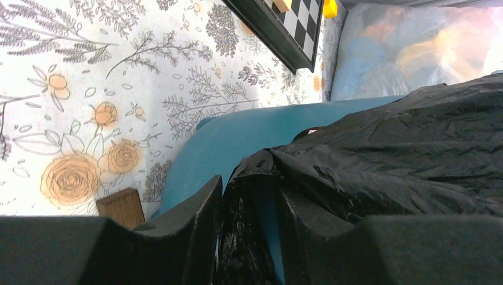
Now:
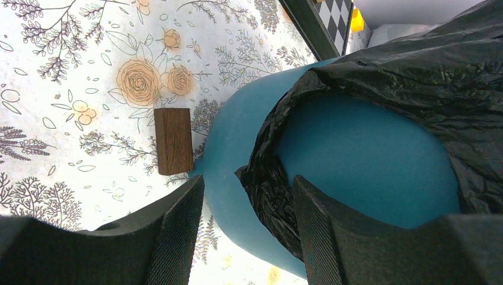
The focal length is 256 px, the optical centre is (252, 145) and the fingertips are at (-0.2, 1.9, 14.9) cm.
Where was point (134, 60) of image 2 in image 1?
[60, 158]
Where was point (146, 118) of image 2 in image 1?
[88, 213]
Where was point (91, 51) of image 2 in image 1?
out of view
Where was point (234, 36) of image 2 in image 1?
[184, 79]
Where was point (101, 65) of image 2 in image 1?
[15, 182]
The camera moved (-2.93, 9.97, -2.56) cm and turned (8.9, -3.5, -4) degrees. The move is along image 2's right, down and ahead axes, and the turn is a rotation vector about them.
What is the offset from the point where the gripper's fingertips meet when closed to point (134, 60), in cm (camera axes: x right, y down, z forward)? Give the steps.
In image 1: (60, 158)
Lens distortion: small
Corrected for the turn = (60, 158) rotated by (-8.9, 3.5, 4) degrees = (79, 184)
Parallax in y = 184 - 60 = 124 px
Pixels from centre = 184 - 145 = 39 px
Depth = (focal length * move down - pixels from centre * move ahead) / parallax = (256 * 9.97 - 39 * (-2.56)) / 124 = (2552.32 - (-99.84)) / 124 = 2652.16 / 124 = 21.4 cm
Right of the camera = (x - centre x) * depth / focal length = (134 - 252) * 21.4 / 256 = -9.9 cm
Down from the camera = (y - centre y) * depth / focal length = (60 - 145) * 21.4 / 256 = -7.1 cm
Offset = (right, down, depth) - fingertips = (-9.9, -7.1, 21.4) - (-0.2, 1.9, 14.9) = (-9.7, -9.0, 6.5) cm
Would the fingertips close on that exact spot? no
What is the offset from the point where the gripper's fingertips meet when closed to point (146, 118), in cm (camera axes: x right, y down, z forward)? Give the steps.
In image 1: (88, 213)
Lens distortion: small
Corrected for the turn = (88, 213) rotated by (-8.9, 3.5, 4) degrees = (96, 243)
Parallax in y = 243 - 118 = 125 px
Pixels from centre = 243 - 145 = 98 px
Depth = (focal length * move down - pixels from centre * move ahead) / parallax = (256 * 9.97 - 98 * (-2.56)) / 125 = (2552.32 - (-250.88)) / 125 = 2803.2 / 125 = 22.4 cm
Right of the camera = (x - centre x) * depth / focal length = (146 - 252) * 22.4 / 256 = -9.3 cm
Down from the camera = (y - centre y) * depth / focal length = (118 - 145) * 22.4 / 256 = -2.4 cm
Offset = (right, down, depth) - fingertips = (-9.3, -2.4, 22.4) - (-0.2, 1.9, 14.9) = (-9.1, -4.3, 7.5) cm
Would the fingertips close on that exact spot? no
